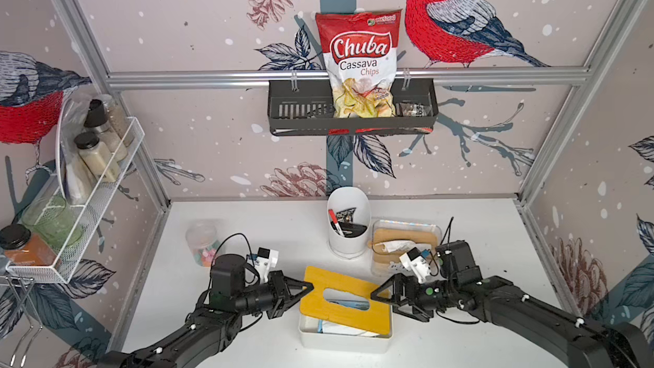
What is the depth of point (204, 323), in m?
0.64
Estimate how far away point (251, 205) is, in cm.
123.6
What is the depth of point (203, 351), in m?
0.60
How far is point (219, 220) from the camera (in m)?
1.18
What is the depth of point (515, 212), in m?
1.21
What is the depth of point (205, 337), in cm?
59.8
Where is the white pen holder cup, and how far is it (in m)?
(348, 208), 1.051 m
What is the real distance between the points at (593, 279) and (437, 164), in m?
0.53
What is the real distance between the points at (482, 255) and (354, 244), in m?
0.38
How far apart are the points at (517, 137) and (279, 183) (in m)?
0.74
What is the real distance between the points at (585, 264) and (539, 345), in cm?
59.6
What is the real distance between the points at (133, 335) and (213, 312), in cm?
40.4
